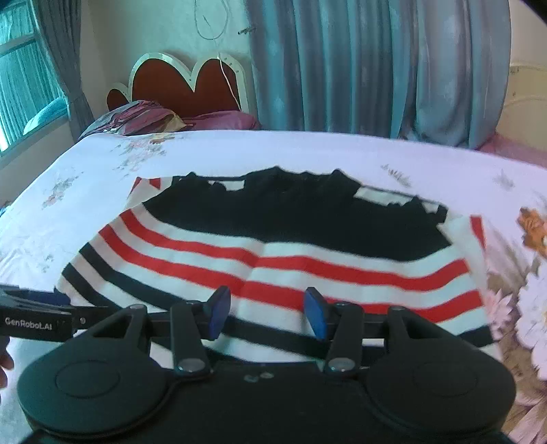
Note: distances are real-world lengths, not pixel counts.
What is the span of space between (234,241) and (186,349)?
0.19 meters

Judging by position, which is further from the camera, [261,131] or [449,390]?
[261,131]

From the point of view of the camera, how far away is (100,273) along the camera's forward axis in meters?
0.24

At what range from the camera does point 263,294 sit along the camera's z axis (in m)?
0.20

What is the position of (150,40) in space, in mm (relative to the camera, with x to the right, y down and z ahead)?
(-874, -1428, 1344)

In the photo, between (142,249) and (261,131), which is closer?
(142,249)

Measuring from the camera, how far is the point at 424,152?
376 millimetres

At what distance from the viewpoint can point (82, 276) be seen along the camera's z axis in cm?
22.8

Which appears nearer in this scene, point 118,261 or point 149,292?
point 149,292

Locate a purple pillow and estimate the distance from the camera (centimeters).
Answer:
(144, 118), 127.1 centimeters

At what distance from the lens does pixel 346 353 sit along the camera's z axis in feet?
0.20

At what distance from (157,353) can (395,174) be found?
368mm

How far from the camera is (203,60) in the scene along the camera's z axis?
4.421ft

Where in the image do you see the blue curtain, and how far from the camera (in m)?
(376, 68), 1.054 m

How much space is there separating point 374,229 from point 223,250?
6.13 inches

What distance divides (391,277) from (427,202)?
14.1 cm

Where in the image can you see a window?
(24, 85)

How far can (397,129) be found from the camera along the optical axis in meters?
1.18

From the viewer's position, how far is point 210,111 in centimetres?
157.8

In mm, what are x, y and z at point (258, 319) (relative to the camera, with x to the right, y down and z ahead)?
(-7, 67, 188)
